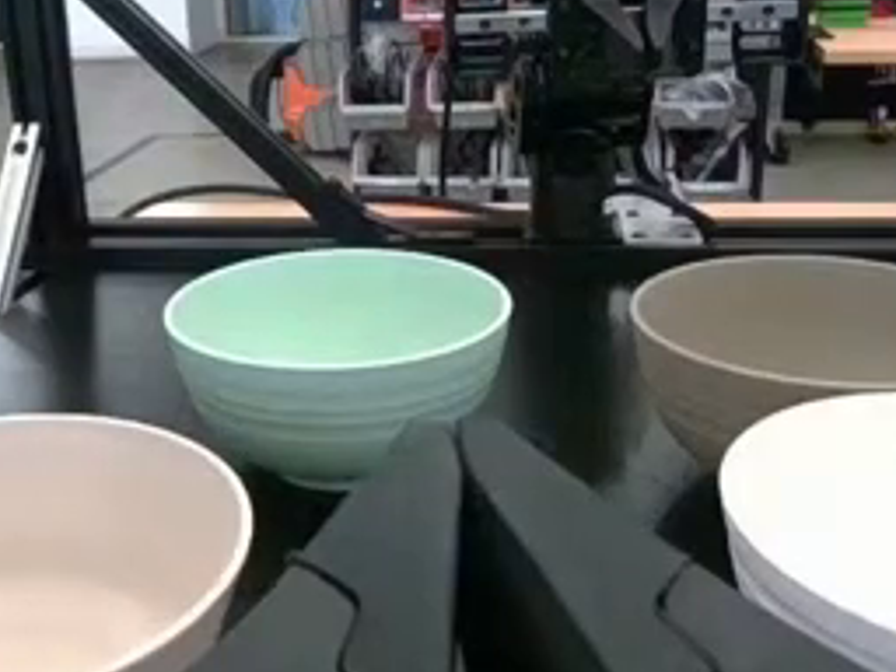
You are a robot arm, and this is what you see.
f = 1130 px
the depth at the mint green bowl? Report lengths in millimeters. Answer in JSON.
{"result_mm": 434}
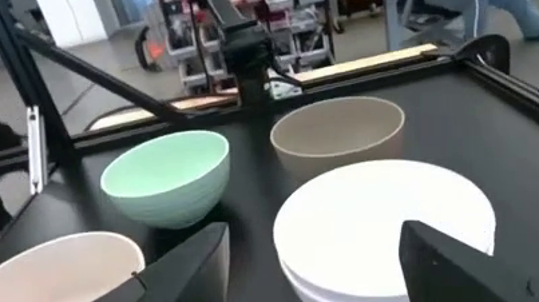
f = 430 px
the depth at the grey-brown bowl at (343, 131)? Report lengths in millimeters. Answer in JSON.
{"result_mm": 558}
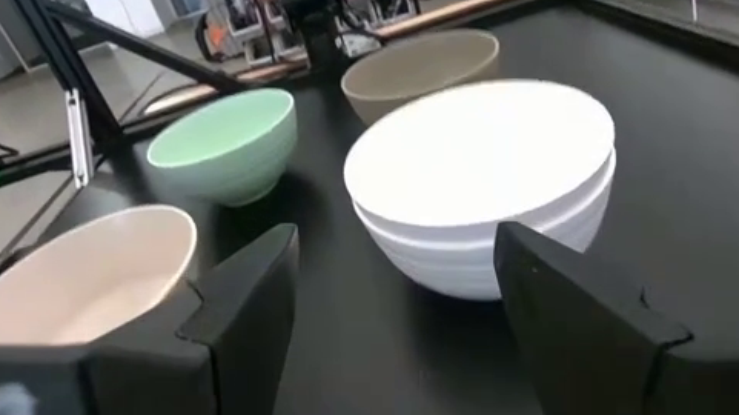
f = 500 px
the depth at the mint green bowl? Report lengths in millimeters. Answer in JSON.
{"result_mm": 540}
